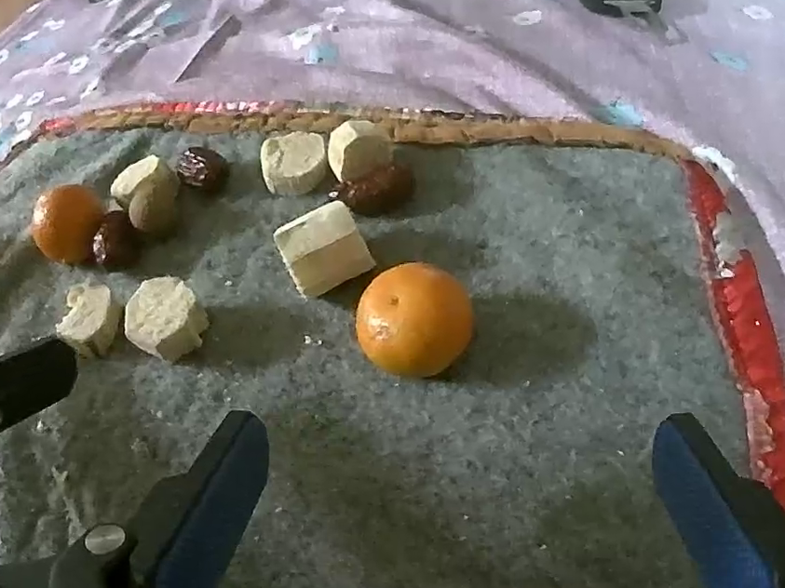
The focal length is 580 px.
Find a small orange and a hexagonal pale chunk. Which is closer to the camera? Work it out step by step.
Small orange: at (415, 324), depth ≈ 15.4 cm
Hexagonal pale chunk: at (322, 248), depth ≈ 17.8 cm
Depths: 15.4 < 17.8
Closer to the camera: small orange
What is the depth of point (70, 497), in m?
0.144
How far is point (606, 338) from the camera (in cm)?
17.1
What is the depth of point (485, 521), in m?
0.140
